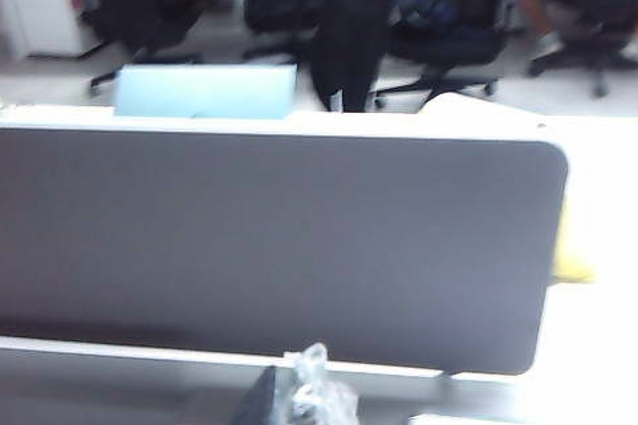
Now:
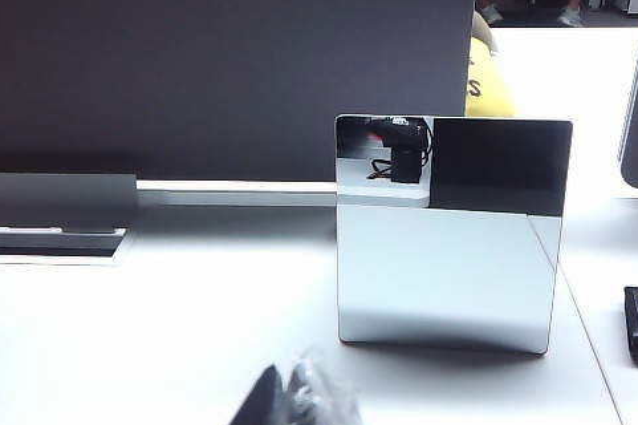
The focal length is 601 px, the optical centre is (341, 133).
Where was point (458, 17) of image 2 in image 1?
[544, 223]
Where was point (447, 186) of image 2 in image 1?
out of view
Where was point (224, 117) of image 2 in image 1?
[278, 299]
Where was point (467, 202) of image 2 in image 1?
out of view
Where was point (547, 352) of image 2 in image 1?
out of view
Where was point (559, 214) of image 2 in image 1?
out of view
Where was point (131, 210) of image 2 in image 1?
[174, 392]
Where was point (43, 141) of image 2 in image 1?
[89, 309]
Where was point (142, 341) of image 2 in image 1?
out of view
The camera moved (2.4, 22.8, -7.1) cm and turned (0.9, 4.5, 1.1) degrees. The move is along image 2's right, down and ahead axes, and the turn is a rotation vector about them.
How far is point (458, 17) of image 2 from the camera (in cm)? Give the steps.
Same point in image 1: (544, 223)
Lens distortion: small
Corrected for the turn = (544, 223) rotated by (-0.9, -4.5, -1.1) degrees = (495, 227)
Parallax in y = 227 - 17 = 210 px
Pixels from centre = 227 - 133 = 94 px
Depth = (focal length * move down - pixels from centre * move ahead) / parallax = (601 * 22.8 - 94 * (-7.1)) / 210 = (13702.8 - (-667.4)) / 210 = 14370.2 / 210 = 68.4 cm
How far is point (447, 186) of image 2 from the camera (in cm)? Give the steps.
Same point in image 1: out of view, so can't triangulate
Depth by eye ≈ 51.8 cm
